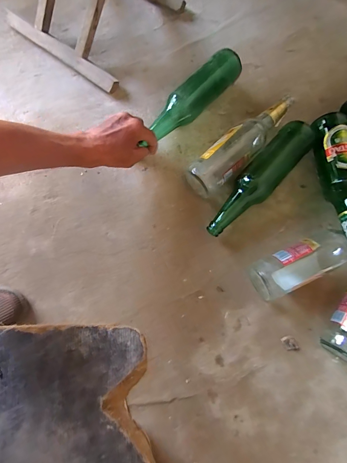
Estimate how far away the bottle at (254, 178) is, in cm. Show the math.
Endpoints: (308, 124), (211, 234)
True span ≈ 27.6 cm
Span in pixels = √((308 - 211)² + (234 - 124)²) = 147 px
Focal length ≈ 280 px
Distance = focal length · true span / span in pixels = 280 · 27.6 / 147 = 52.6 cm
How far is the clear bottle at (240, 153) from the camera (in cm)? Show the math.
Endpoints: (193, 189), (292, 98)
True span ≈ 26.2 cm
Span in pixels = √((292 - 193)² + (189 - 98)²) = 134 px
Distance = focal length · true span / span in pixels = 280 · 26.2 / 134 = 54.7 cm
